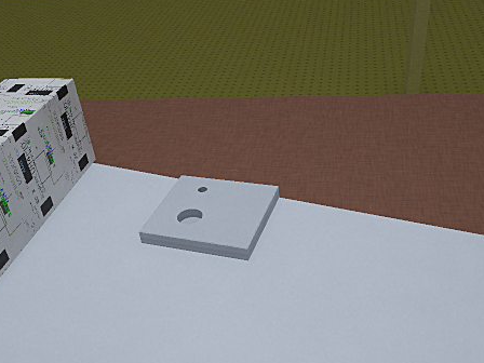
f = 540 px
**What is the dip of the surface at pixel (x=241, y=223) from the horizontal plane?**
0°

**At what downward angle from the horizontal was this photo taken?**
33°

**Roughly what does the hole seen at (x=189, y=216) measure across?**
16 millimeters

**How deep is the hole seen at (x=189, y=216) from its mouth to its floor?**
7 millimeters

